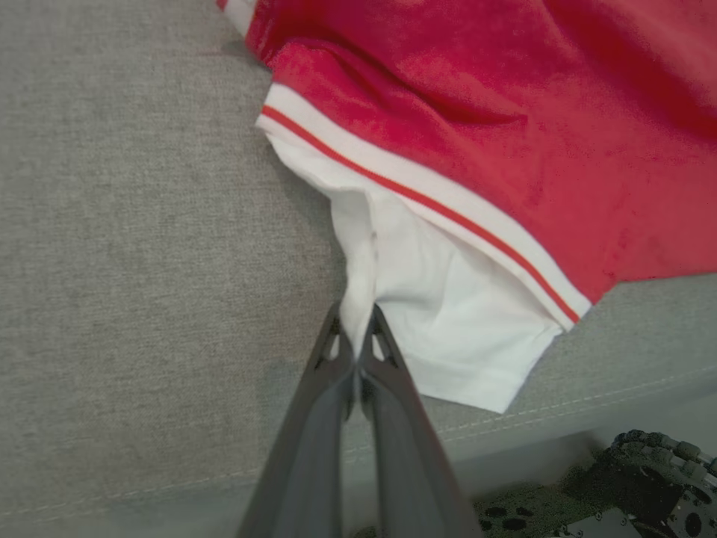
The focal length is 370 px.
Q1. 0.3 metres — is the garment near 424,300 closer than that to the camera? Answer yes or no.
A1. Yes.

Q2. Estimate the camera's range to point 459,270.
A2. 0.140 metres.

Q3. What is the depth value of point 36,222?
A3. 0.125 metres.

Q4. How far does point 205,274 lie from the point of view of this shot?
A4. 0.136 metres.

